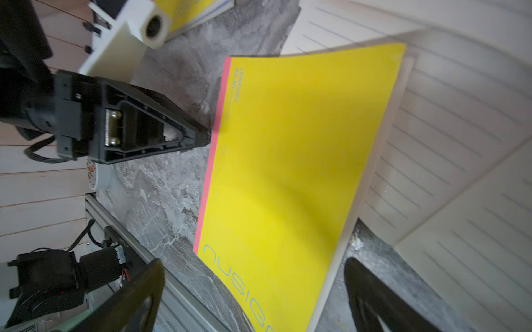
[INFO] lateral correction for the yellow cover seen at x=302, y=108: right
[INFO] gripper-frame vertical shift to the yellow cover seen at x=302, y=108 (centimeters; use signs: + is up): 6.1
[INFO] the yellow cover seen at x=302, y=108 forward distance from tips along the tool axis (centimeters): 7.7
